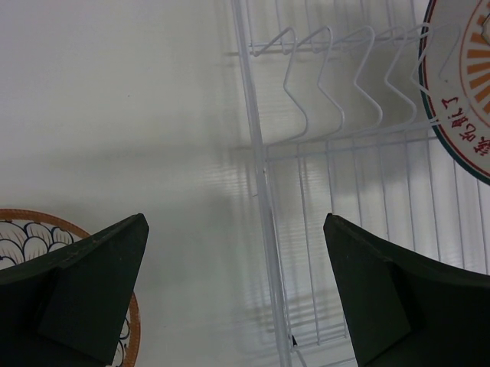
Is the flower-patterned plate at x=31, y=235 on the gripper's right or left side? left
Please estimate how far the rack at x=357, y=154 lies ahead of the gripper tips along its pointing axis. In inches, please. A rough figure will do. 6
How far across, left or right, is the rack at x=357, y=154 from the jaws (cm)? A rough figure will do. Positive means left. -13
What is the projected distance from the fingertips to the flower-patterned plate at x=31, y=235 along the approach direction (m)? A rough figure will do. 0.05
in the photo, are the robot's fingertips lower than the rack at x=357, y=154 yes
